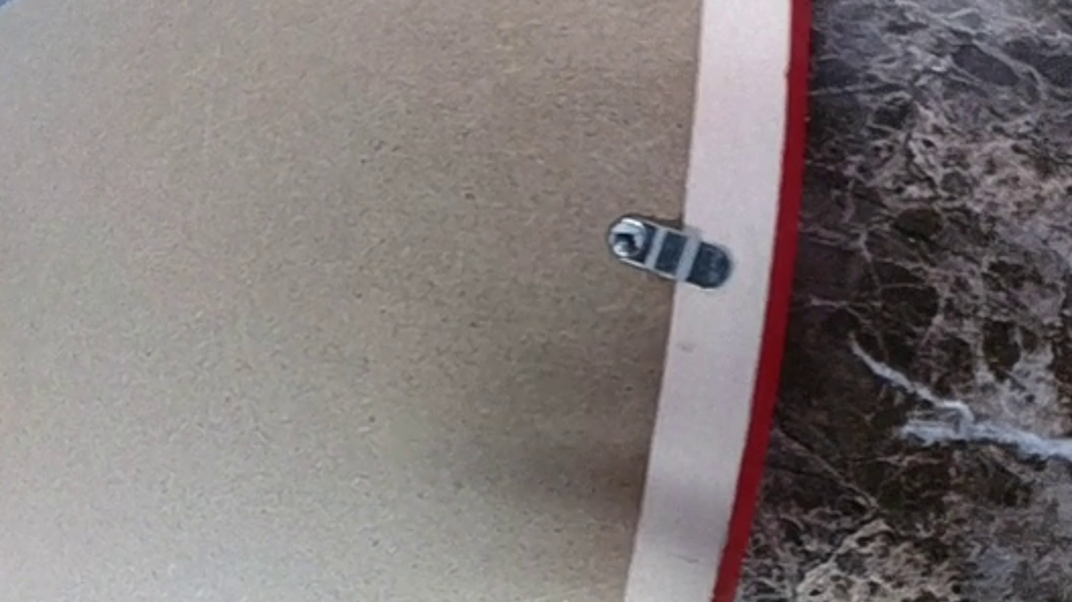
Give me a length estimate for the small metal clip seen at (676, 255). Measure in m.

0.021 metres

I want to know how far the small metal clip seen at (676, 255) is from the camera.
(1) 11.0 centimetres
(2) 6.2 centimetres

(1)

